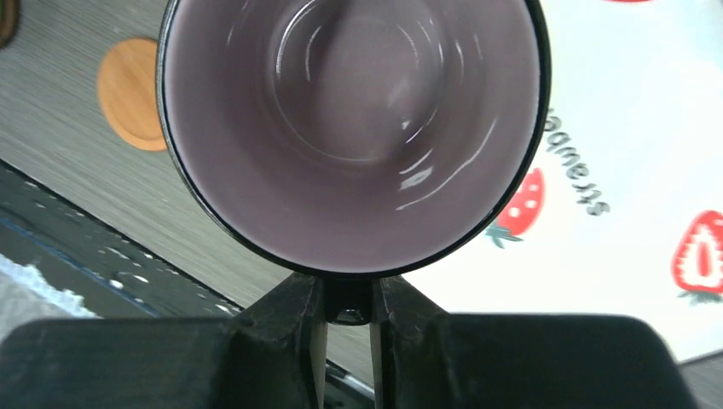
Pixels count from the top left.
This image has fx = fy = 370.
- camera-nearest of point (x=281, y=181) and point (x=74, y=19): point (x=281, y=181)
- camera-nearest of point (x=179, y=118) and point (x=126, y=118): point (x=179, y=118)
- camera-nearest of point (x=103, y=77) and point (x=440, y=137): point (x=440, y=137)
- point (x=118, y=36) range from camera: 29.7 cm
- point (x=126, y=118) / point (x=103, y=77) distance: 3.7 cm
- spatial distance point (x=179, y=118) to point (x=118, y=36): 28.8 cm
